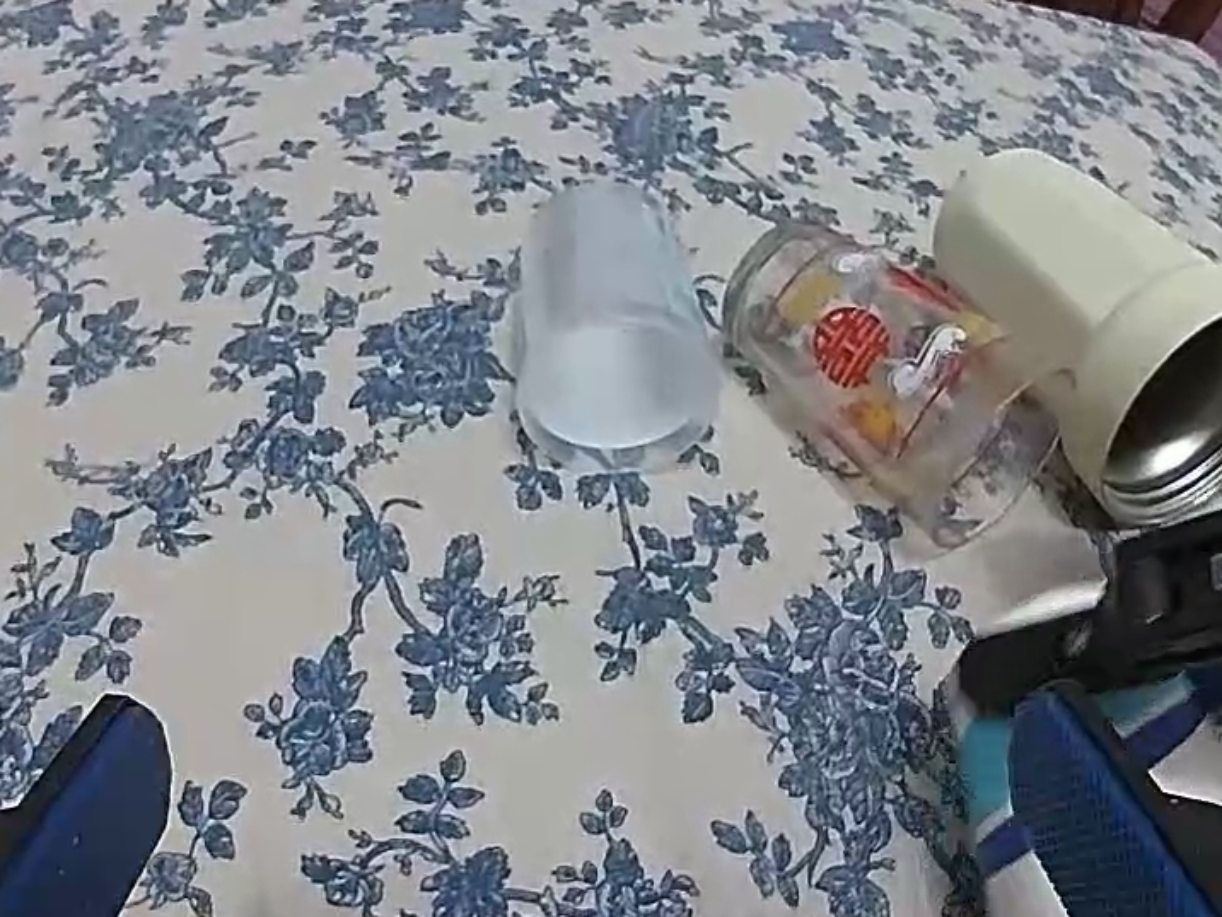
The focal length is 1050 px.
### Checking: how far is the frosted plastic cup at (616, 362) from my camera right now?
Roughly 12.4 inches

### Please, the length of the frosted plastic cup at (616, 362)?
Roughly 3.6 inches

